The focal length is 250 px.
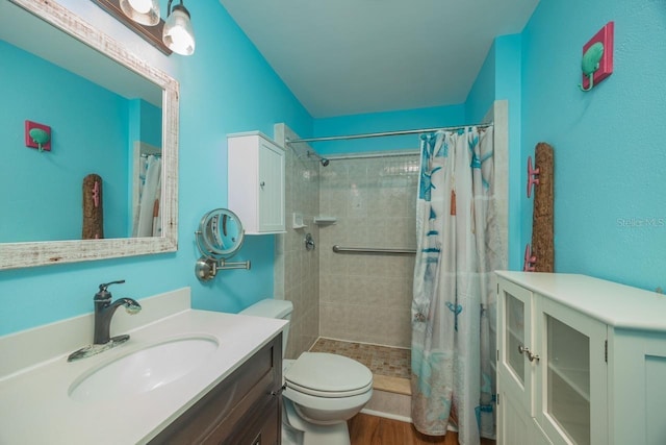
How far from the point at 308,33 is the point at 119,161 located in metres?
1.30

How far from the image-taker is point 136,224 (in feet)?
2.97

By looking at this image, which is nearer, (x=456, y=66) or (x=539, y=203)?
(x=539, y=203)

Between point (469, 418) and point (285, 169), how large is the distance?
1.97 metres

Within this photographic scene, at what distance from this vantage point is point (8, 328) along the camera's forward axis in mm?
620

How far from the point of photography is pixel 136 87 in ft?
2.98

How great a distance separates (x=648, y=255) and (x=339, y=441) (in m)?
1.51

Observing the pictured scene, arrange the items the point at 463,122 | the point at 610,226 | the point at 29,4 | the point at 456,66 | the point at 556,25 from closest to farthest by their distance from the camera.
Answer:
1. the point at 29,4
2. the point at 610,226
3. the point at 556,25
4. the point at 456,66
5. the point at 463,122

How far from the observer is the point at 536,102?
1.30 metres

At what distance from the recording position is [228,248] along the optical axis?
1261 mm

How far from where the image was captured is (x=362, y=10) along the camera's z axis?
134cm

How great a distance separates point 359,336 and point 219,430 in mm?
2146

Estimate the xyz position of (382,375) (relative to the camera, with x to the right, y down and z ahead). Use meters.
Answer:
(0.39, 1.19, 1.92)

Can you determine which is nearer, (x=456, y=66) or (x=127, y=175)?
(x=127, y=175)

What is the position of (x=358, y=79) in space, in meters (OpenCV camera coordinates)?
(0.21, -1.15, 1.99)

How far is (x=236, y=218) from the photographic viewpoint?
1.28 m

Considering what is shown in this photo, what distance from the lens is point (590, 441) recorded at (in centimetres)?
55

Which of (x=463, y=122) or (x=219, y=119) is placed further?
(x=463, y=122)

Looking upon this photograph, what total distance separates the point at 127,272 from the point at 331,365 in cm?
112

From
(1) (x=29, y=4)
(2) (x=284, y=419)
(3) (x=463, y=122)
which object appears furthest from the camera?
(3) (x=463, y=122)

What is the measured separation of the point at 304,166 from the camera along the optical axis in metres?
2.28

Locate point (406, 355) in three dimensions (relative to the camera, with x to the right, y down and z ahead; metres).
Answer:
(0.70, 1.26, 2.33)

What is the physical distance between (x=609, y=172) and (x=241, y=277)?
170cm
